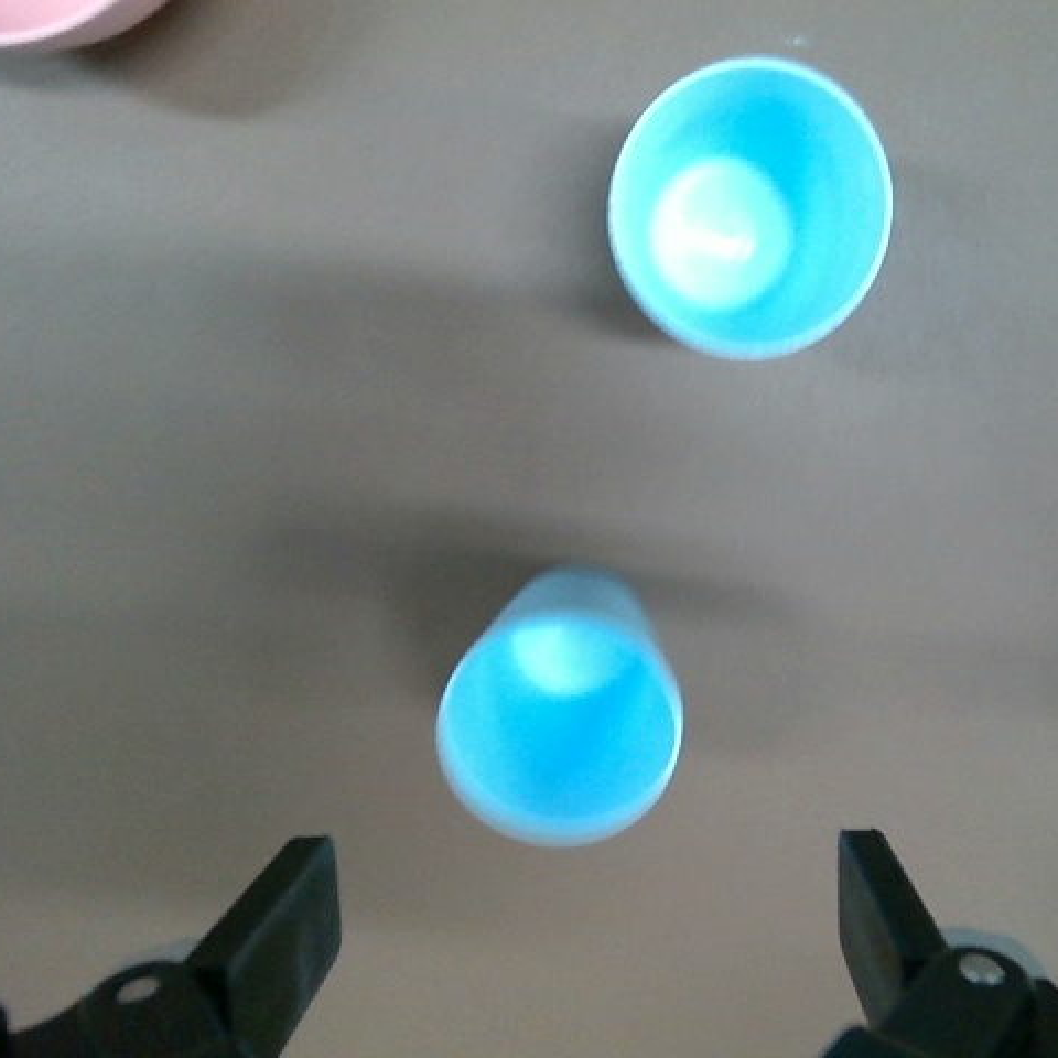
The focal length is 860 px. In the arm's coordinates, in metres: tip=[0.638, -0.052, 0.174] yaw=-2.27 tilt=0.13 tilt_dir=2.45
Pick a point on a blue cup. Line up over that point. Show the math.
Blue cup: pixel (752, 177)
Where the gripper would land: (614, 570)
Offset right in the picture ≈ 0.052 m
Offset up in the picture ≈ 0.145 m
Picture right, in the arm's axes = (cos(yaw), sin(yaw)) = (cos(-2.27), sin(-2.27)) = (-0.644, -0.765)
Picture up, in the arm's axes = (-sin(yaw), cos(yaw)) = (0.765, -0.644)
Move = offset right · picture right + offset up · picture up = 0.052 · (-0.644, -0.765) + 0.145 · (0.765, -0.644) = (0.077, -0.133) m
New position = tip + move = (0.638, -0.052) + (0.077, -0.133) = (0.715, -0.185) m
Distance to move = √(0.077² + (-0.133)²) = 0.154 m
Lined up to begin with (within 0.02 m)? 0.154 ≥ 0.02, so no
